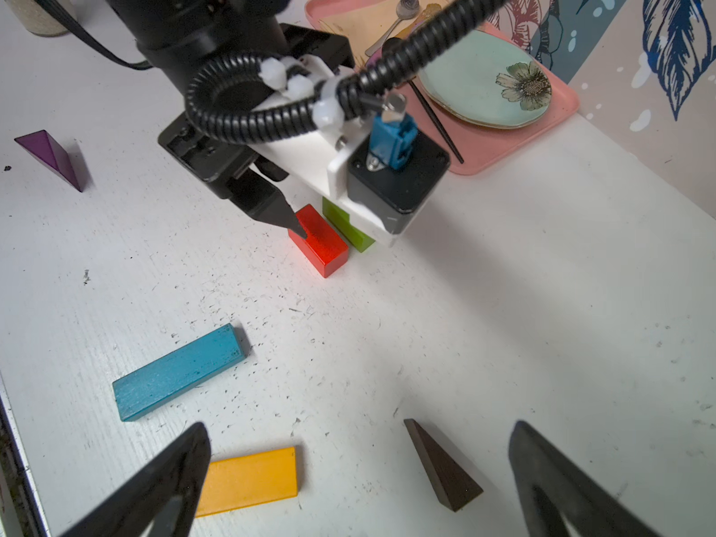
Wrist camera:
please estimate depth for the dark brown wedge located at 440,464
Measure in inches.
Close to 8.5 inches.

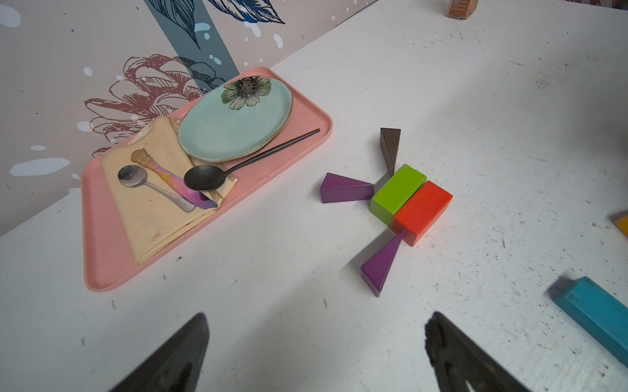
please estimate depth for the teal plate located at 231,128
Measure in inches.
Close to 15.3 inches.

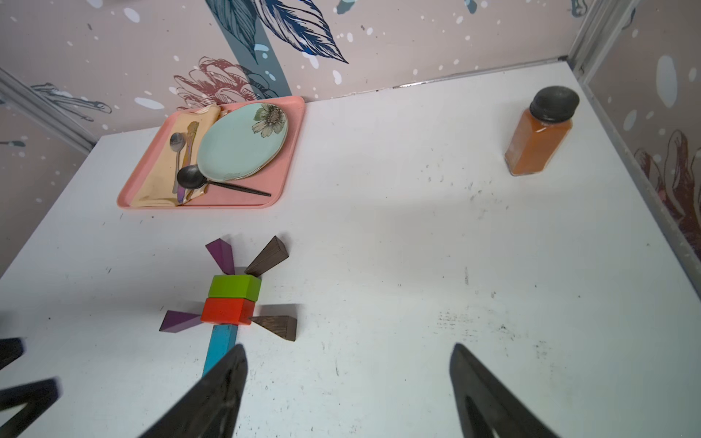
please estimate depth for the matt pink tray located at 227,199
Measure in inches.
Close to 18.0 inches.

